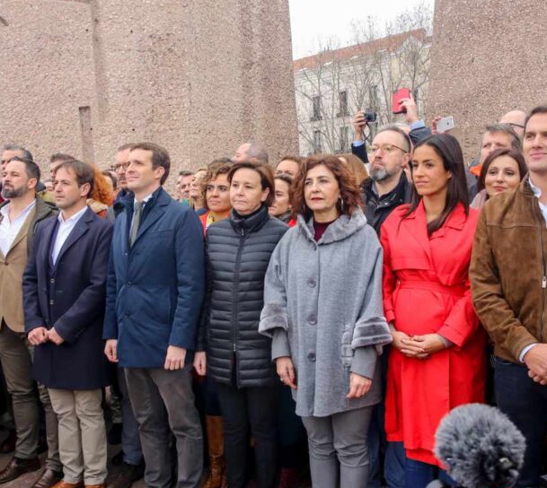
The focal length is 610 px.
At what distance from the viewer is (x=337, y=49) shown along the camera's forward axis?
22589mm

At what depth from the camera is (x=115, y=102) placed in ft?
21.6

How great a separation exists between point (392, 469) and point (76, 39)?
18.3 ft

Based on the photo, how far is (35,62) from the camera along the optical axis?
260 inches

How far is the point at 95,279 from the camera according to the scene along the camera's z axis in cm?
353

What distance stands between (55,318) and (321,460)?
1.73 metres

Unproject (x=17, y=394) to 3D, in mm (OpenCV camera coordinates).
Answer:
(-1659, 974, 3949)

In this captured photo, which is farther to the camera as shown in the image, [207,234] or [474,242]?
[207,234]

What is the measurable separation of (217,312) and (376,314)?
0.83 metres

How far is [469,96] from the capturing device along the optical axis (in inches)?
266

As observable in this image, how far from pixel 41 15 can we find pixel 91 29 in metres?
0.57

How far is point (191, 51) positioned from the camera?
6.56 meters

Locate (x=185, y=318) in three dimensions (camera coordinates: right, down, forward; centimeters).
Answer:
(-45, 38, 314)

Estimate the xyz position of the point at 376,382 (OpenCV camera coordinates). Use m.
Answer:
(0.48, 0.65, 2.89)

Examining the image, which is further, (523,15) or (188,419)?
(523,15)

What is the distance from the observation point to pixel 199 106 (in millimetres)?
6646

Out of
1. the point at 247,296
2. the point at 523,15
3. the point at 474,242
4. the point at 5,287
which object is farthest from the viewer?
the point at 523,15

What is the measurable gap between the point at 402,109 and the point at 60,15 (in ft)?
13.9

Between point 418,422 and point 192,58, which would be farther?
point 192,58

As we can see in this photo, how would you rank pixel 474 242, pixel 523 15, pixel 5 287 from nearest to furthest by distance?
1. pixel 474 242
2. pixel 5 287
3. pixel 523 15

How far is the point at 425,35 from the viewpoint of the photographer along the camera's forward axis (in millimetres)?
19663

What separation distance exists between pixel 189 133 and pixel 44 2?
2157 mm

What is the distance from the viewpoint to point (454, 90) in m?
6.87
